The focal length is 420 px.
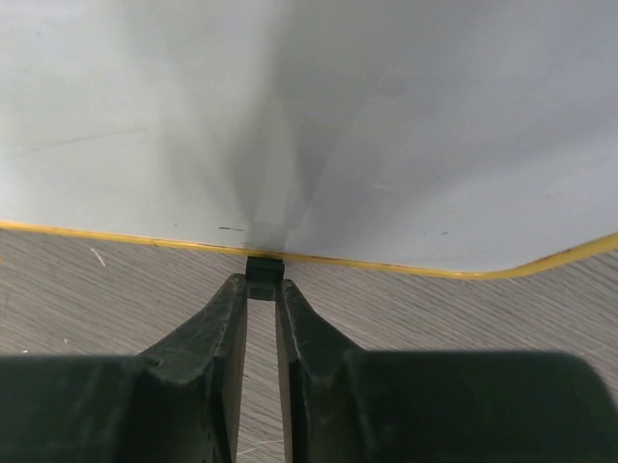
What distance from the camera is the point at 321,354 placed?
8.1cm

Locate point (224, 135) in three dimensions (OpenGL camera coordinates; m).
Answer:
(-0.019, 0.022, -0.094)

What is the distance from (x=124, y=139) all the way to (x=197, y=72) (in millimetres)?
31

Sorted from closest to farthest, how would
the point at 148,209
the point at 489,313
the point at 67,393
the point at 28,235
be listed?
1. the point at 67,393
2. the point at 148,209
3. the point at 28,235
4. the point at 489,313

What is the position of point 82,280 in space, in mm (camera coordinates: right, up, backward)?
(-102, -22, -179)

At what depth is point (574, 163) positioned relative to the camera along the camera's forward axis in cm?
9.5

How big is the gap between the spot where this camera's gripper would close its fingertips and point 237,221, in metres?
0.03

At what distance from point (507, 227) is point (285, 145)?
0.07m

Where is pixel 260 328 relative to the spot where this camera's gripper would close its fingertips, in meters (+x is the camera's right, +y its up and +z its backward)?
(-0.005, -0.025, -0.043)

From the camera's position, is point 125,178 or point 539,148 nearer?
point 539,148

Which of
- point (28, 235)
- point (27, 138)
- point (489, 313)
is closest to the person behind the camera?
point (27, 138)

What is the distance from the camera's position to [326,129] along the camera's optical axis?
9.1 cm

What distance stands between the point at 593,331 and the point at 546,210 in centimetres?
11.5

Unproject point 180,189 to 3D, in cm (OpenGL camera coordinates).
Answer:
(-3.7, 1.2, -11.7)

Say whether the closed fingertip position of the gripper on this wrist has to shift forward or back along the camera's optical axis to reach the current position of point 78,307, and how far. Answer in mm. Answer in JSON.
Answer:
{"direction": "forward", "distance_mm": 35}

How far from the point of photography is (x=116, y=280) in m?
0.18

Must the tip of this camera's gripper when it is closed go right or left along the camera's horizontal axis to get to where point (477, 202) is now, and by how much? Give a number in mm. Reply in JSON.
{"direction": "right", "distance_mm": 61}

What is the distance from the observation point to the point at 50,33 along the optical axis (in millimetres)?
69

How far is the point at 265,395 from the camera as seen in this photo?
0.674 ft

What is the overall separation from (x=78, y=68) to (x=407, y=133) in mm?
67

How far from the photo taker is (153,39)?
0.07 metres

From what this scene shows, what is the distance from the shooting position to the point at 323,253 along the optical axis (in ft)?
0.51

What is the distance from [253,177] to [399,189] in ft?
0.12

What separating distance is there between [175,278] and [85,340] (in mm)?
59

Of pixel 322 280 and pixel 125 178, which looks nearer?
pixel 125 178

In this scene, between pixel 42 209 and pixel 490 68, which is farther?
pixel 42 209

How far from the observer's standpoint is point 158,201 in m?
0.12
